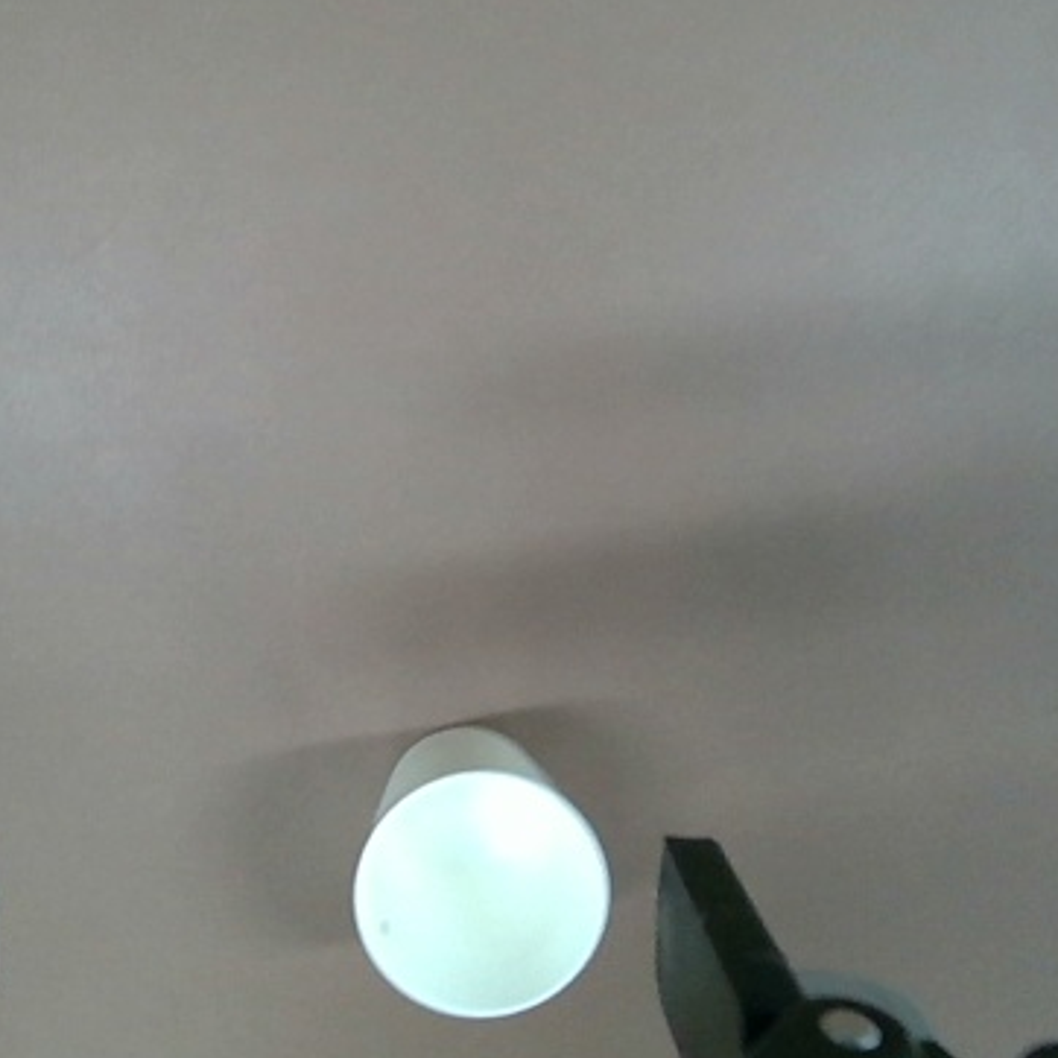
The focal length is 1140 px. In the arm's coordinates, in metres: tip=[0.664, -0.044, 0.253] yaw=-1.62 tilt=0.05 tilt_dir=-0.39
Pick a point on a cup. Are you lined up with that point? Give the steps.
Cup: pixel (480, 881)
Spot straight below the gripper: (357, 610)
Offset right in the picture ≈ 0.038 m
Offset up in the picture ≈ -0.070 m
Picture right, in the arm's axes = (cos(yaw), sin(yaw)) = (cos(-1.62), sin(-1.62)) = (-0.049, -0.999)
Picture up, in the arm's axes = (-sin(yaw), cos(yaw)) = (0.999, -0.049)
Move = offset right × picture right + offset up × picture up = 0.038 × (-0.049, -0.999) + (-0.070) × (0.999, -0.049) = (-0.072, -0.035) m
Target = tip + move = (0.664, -0.044) + (-0.072, -0.035) = (0.592, -0.079) m
Length of the move = √((-0.072)² + (-0.035)²) = 0.080 m
Lined up (within 0.02 m)? 0.080 ≥ 0.02, so no
